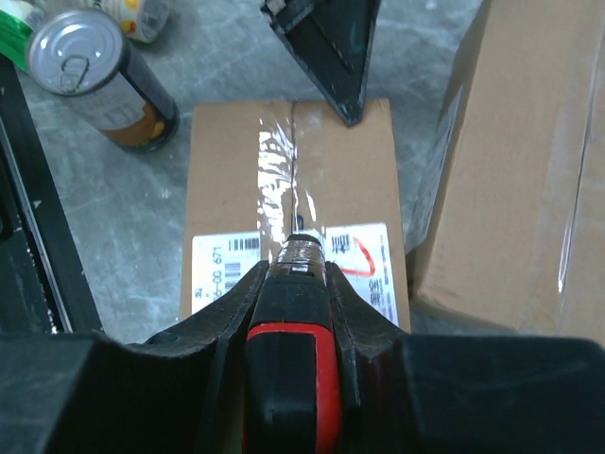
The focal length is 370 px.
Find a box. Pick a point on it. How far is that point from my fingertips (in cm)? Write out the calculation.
Where the fingertips would meet: pixel (296, 271), depth ≈ 14.9 cm
Box: pixel (278, 167), depth ≈ 26.2 cm
Forward = object depth - fingertip depth = 26.2 - 14.9 = 11.3 cm
Right of the fingertips ≈ -1.7 cm
Down from the fingertips ≈ -5.9 cm
Straight-line distance = sqrt(forward^2 + right^2 + down^2) = sqrt(11.3^2 + (-1.7)^2 + (-5.9)^2) = 12.9 cm
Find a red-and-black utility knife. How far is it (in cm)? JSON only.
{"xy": [293, 388], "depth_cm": 6.9}
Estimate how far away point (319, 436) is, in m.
0.065
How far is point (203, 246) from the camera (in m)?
0.249
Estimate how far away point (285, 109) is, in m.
0.273
